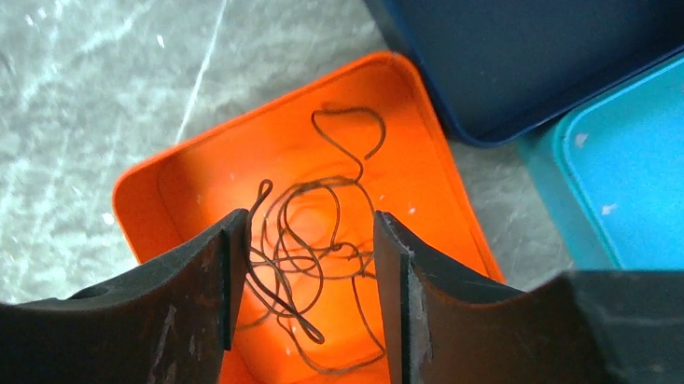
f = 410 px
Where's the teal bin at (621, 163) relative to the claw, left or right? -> right
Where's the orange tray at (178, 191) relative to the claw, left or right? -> left
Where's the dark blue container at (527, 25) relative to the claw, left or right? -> right
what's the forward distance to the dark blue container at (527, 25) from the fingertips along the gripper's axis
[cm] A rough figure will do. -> 15 cm
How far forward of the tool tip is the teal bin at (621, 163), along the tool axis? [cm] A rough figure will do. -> 9 cm
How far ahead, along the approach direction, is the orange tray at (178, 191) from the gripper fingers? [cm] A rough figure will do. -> 9 cm
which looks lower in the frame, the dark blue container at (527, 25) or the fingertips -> the fingertips
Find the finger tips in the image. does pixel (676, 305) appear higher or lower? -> lower
